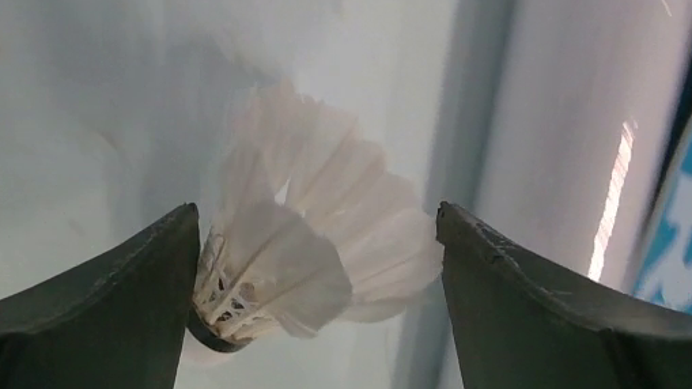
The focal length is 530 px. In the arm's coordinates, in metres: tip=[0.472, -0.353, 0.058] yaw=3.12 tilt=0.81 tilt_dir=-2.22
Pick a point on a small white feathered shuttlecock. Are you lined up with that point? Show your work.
Small white feathered shuttlecock: at (321, 182)
Going straight down, the gripper lands at: (312, 217)
Error right in the image ≈ 0.007 m
Error up in the image ≈ 0.007 m
Image right, in the arm's axes = (cos(yaw), sin(yaw)) = (cos(3.12), sin(3.12)) = (-1.000, 0.022)
Image up, in the arm's axes = (-sin(yaw), cos(yaw)) = (-0.022, -1.000)
Move = error right × image right + error up × image up = 0.007 × (-1.000, 0.022) + 0.007 × (-0.022, -1.000) = (-0.007, -0.007) m
Target = tip + move = (0.472, -0.353) + (-0.007, -0.007) = (0.465, -0.360) m
Distance to move = √((-0.007)² + (-0.007)²) = 0.010 m
Lined up (within 0.02 m)? 0.010 < 0.02, so yes
